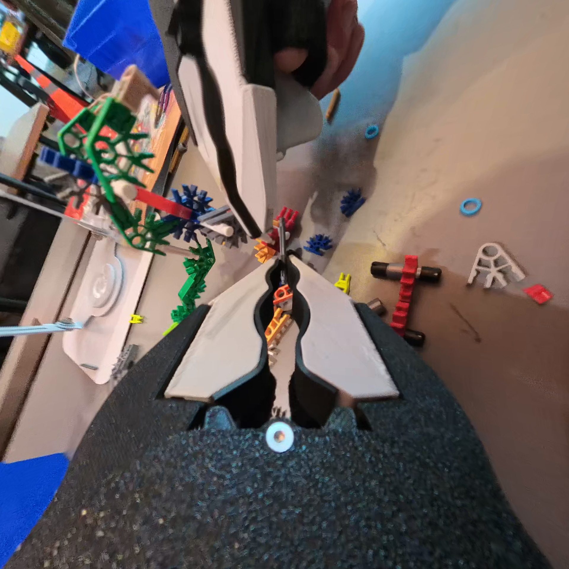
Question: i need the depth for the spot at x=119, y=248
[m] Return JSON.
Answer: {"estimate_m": 0.341}

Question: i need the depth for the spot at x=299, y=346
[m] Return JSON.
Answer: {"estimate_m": 0.078}

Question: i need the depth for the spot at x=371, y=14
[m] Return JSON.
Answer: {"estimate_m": 0.204}

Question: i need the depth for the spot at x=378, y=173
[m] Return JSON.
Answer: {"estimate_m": 0.172}

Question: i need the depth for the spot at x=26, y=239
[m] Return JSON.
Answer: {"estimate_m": 1.049}

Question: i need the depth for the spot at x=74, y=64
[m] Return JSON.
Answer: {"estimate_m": 3.216}

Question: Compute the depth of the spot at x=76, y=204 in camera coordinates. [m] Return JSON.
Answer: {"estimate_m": 0.133}

